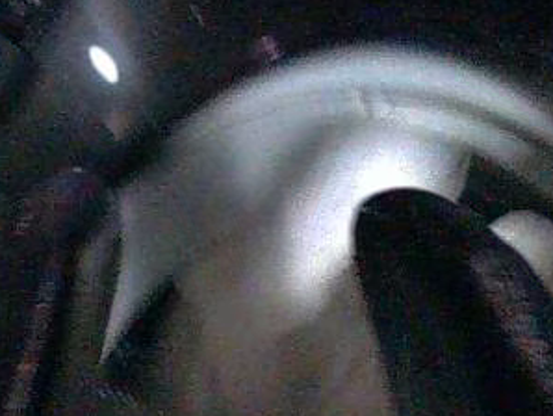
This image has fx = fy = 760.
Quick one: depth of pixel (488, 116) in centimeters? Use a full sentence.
The depth of pixel (488, 116) is 32.3 cm.
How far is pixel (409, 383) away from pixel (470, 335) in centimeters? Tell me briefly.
Straight-line distance, pixel (409, 383) to pixel (470, 335): 1.5 cm.
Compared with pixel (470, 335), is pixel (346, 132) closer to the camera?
no
